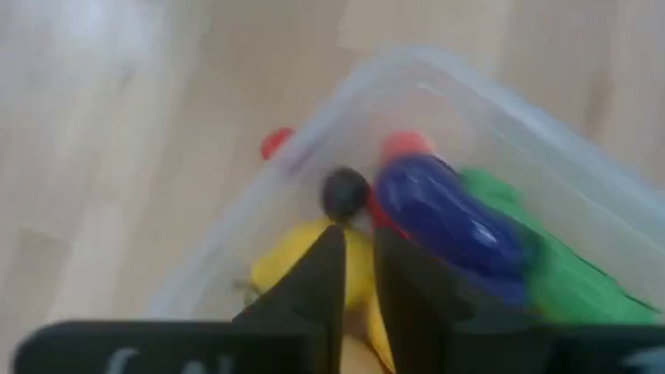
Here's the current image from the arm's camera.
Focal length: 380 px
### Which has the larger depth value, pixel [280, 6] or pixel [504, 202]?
pixel [280, 6]

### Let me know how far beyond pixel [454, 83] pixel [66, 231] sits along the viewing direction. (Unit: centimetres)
about 3.3 centimetres

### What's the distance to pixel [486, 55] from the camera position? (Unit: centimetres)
about 21.6 centimetres

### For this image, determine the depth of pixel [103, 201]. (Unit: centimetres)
about 24.7 centimetres

